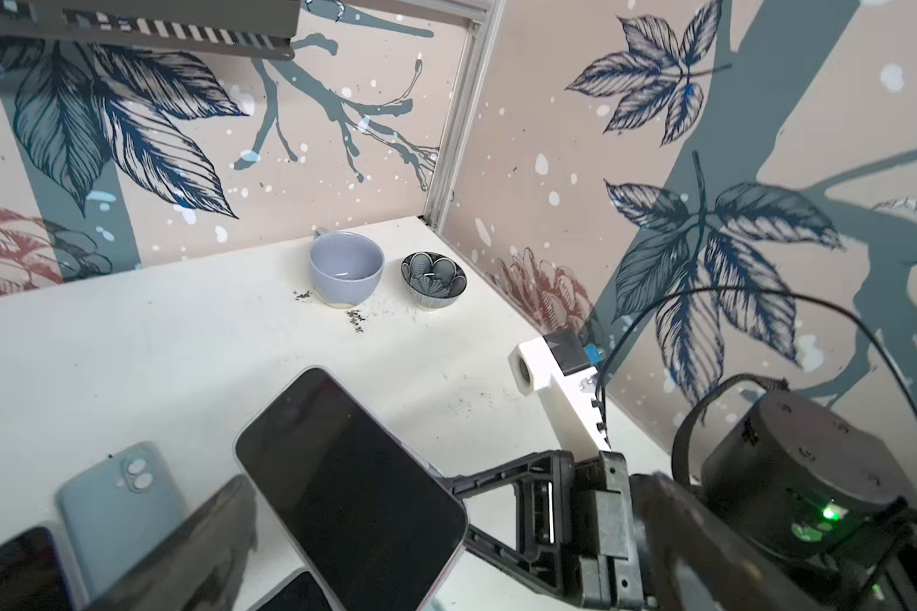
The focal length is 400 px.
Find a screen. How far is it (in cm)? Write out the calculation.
Pixel: (349, 490)
Endpoints: (256, 417), (434, 594)
Size in pixels = √((434 − 256)² + (594 − 417)²) = 251 px
Real size ≈ 14.6 cm
Depth = focal length × real size / size in pixels = 400 × 14.6 / 251 = 23.3 cm
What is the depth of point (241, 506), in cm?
8.9
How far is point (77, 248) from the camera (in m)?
0.535
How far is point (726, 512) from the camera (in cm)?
21.0
